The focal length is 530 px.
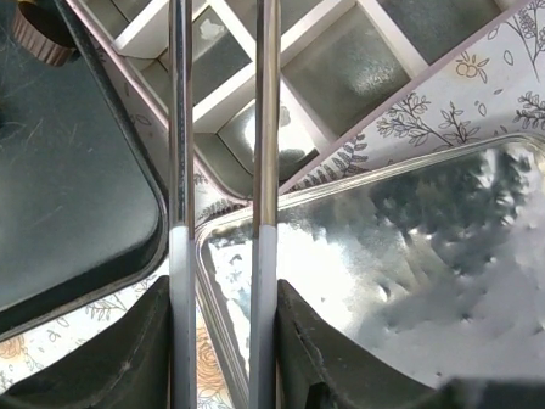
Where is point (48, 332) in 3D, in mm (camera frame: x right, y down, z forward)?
(-141, 81, 317)

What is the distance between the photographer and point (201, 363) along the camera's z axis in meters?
0.301

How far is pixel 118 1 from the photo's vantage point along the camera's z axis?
0.263m

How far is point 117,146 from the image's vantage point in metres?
0.281

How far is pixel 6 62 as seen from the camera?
0.282 metres

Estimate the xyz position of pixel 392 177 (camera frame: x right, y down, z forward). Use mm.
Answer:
(56, -13, 258)

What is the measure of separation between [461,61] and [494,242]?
3.35 inches

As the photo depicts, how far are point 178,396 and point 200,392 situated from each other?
0.686 feet

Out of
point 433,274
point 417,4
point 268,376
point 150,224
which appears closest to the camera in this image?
point 268,376

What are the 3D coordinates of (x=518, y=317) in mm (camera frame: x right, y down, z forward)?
(118, 55, 262)

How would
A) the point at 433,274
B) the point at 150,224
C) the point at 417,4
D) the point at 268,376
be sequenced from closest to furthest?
the point at 268,376, the point at 417,4, the point at 433,274, the point at 150,224

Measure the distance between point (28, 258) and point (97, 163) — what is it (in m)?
0.079

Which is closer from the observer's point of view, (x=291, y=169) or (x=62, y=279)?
(x=291, y=169)

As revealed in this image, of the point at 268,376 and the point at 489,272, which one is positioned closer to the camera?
the point at 268,376

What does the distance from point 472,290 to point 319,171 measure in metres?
0.094

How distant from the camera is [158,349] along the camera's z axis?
3.70 inches

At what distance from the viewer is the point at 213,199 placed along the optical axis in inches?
10.98

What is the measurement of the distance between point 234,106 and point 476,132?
0.365 ft

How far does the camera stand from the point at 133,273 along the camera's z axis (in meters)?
0.272

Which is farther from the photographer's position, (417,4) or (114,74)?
(114,74)

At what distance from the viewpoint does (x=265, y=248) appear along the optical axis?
11.8 centimetres

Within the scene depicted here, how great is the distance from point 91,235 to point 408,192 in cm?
17.4

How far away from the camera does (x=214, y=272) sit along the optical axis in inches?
11.24
